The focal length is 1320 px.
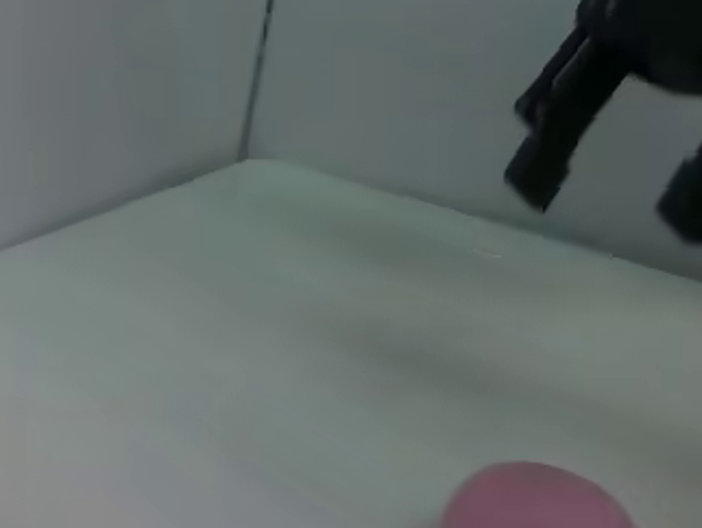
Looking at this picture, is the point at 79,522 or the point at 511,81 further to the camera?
the point at 511,81

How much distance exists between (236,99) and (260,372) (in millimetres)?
326

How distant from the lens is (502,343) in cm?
67.4

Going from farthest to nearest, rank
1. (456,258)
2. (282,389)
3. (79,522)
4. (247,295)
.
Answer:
1. (456,258)
2. (247,295)
3. (282,389)
4. (79,522)

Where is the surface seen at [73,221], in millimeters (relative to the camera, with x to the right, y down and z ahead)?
(-153, -23, 722)

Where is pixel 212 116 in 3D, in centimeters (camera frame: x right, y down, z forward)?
(-8.8, -9.4, 84.4)

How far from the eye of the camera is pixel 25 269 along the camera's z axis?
642mm

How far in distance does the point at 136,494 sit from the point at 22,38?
0.261m

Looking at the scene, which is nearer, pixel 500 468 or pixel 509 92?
pixel 500 468

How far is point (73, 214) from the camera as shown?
0.720 metres

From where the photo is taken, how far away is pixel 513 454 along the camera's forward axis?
56.2 centimetres

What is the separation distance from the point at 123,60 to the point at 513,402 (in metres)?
0.286

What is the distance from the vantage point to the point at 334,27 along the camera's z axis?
0.865 m

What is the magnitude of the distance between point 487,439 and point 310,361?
0.090 m

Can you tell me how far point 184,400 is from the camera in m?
0.547

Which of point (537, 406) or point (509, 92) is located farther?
point (509, 92)

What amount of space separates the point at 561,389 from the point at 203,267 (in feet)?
0.631

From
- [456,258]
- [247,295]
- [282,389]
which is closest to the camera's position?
[282,389]

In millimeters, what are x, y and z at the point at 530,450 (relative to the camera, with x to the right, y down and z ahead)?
(75, 78, 567)

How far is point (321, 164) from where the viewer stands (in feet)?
2.940

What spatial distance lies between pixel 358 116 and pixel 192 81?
126 mm

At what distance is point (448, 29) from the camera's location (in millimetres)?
841

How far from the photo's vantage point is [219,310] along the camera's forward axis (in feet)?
2.109
